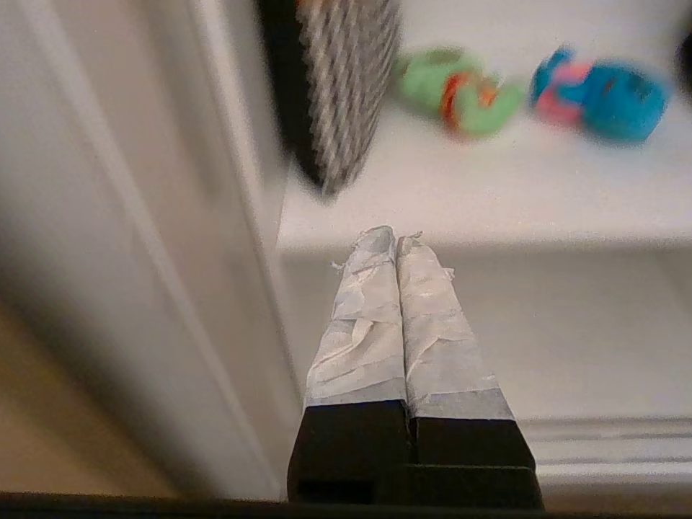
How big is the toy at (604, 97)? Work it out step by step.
Real size ≈ 16.0 cm
Endpoints: (535, 73), (661, 117)
Size in pixels = sqrt((661 - 535)^2 + (117 - 73)^2) = 133 px
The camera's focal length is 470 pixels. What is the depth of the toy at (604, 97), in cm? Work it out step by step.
Depth = focal length * real size / size in pixels = 470 * 16.0 / 133 = 56.5 cm
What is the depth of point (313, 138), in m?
0.518
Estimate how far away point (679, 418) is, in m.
0.806
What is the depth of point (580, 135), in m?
0.614
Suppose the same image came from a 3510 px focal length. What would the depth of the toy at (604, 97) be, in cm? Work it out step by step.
Depth = focal length * real size / size in pixels = 3510 * 16.0 / 133 = 422.3 cm
